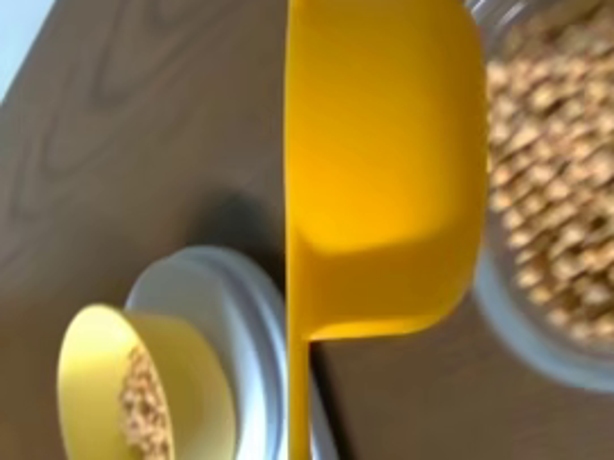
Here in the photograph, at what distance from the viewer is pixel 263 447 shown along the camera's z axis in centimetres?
34.8

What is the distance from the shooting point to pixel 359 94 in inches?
4.11

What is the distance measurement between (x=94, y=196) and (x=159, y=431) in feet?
0.73

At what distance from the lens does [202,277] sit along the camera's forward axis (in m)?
0.38

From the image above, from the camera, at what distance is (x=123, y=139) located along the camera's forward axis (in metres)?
0.51

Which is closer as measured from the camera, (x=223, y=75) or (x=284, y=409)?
(x=284, y=409)

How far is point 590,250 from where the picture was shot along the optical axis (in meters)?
0.19

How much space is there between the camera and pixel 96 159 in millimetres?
542

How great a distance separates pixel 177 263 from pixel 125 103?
163 millimetres

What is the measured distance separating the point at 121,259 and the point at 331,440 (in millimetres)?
240

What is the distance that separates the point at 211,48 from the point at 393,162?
0.34 metres

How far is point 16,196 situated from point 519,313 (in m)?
0.57

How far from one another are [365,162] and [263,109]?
29.5 centimetres

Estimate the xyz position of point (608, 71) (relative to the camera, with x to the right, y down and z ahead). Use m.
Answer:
(0.077, -0.040, 0.194)

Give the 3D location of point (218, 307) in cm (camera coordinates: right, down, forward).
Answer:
(-4.4, 3.9, 36.4)

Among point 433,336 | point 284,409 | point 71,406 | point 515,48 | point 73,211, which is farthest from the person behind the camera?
point 73,211

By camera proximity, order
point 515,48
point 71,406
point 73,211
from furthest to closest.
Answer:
point 73,211, point 71,406, point 515,48

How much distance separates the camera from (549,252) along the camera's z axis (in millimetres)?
198

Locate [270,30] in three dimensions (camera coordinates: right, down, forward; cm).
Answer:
(-1.9, -10.2, 38.7)

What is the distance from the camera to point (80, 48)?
1.814 feet

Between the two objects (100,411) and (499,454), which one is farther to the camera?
(100,411)

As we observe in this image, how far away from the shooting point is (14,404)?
69.9 centimetres

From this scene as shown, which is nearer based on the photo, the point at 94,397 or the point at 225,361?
the point at 225,361
